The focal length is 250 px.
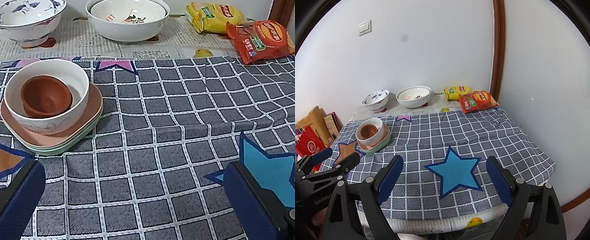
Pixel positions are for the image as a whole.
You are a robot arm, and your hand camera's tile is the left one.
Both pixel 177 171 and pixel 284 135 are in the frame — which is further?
pixel 284 135

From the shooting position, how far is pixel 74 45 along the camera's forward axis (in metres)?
0.52

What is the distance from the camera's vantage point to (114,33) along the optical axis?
0.50 metres

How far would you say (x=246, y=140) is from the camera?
38.4 centimetres

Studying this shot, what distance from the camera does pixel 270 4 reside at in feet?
2.39

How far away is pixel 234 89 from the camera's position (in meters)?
0.47

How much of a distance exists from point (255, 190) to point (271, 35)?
568 millimetres

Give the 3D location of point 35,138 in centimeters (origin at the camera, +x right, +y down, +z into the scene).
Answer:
(-14.9, 2.6, 31.0)

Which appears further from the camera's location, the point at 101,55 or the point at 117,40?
the point at 117,40

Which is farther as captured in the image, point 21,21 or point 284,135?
point 21,21

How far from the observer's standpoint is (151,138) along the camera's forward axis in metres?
0.35

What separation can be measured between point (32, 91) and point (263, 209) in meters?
0.33

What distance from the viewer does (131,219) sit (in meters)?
0.28

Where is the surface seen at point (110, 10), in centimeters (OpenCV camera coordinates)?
(-9.3, -28.0, 58.9)

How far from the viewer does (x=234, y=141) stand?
0.38 metres

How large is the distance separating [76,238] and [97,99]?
19.6 cm

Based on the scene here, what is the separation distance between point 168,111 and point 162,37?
0.25m
